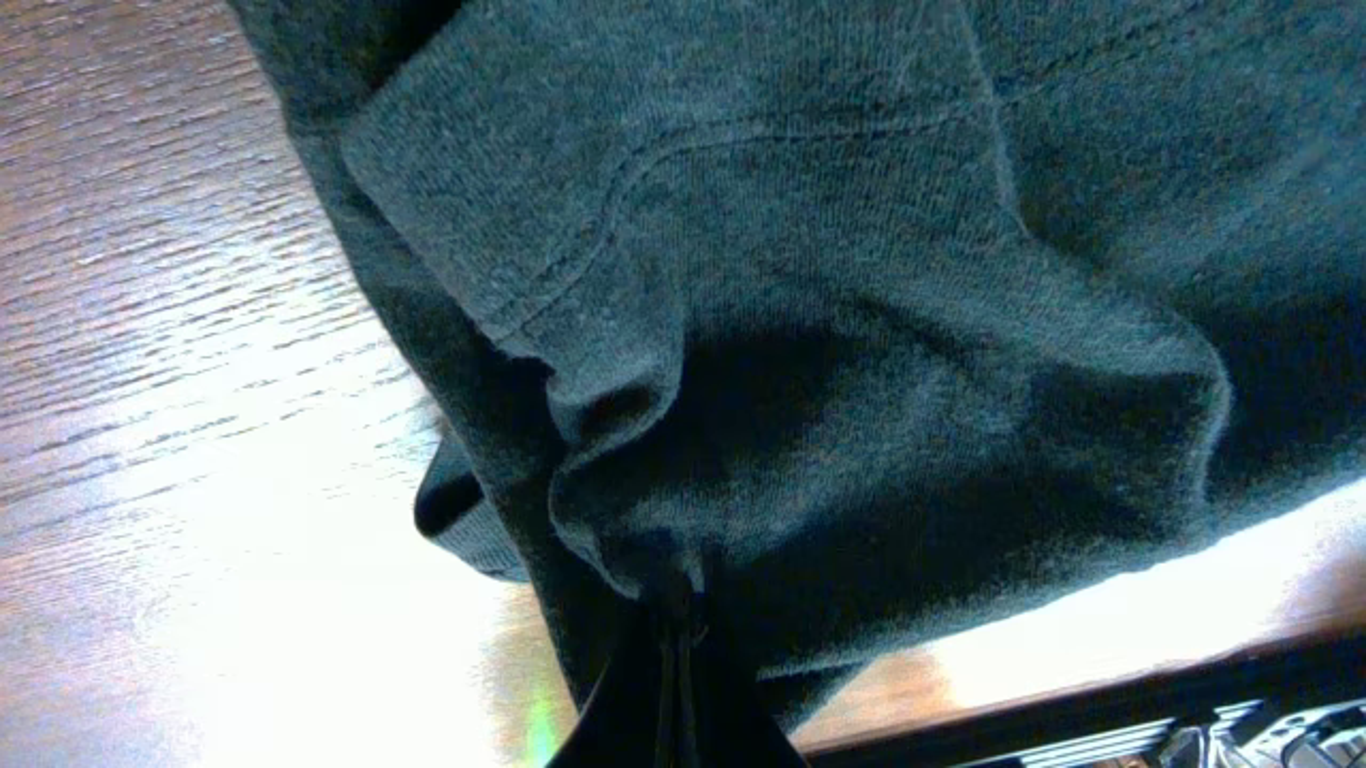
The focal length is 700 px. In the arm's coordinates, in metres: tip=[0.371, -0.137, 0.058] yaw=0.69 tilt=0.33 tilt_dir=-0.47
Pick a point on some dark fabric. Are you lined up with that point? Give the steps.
Dark fabric: at (865, 284)
Where the gripper would land: (648, 406)
Offset right in the picture ≈ 0.041 m
Offset up in the picture ≈ 0.017 m
Picture right, in the arm's axes = (cos(yaw), sin(yaw)) = (cos(0.69), sin(0.69)) = (0.771, 0.637)
Picture up, in the arm's axes = (-sin(yaw), cos(yaw)) = (-0.637, 0.771)
Move = offset right × picture right + offset up × picture up = 0.041 × (0.771, 0.637) + 0.017 × (-0.637, 0.771) = (0.021, 0.039) m
New position = tip + move = (0.371, -0.137) + (0.021, 0.039) = (0.392, -0.098) m
Length of the move = √(0.021² + 0.039²) = 0.044 m
Lined up (within 0.02 m)? 0.044 ≥ 0.02, so no
